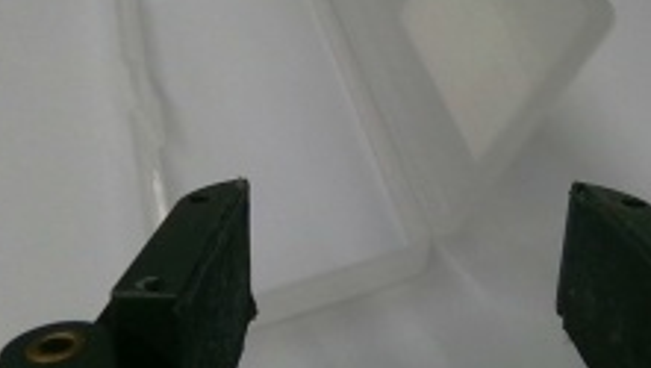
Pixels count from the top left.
the spot at (422, 248) camera range: 180 mm
the spot at (181, 304)/the spot at (561, 231) farther from lens: The spot at (561, 231)
farther from camera (the spot at (4, 1) vs the spot at (419, 325)): The spot at (4, 1)
estimated depth of the spot at (369, 251): 183 mm
direct distance the spot at (561, 231)–the spot at (422, 248): 40 mm
camera range to the spot at (169, 136): 216 mm
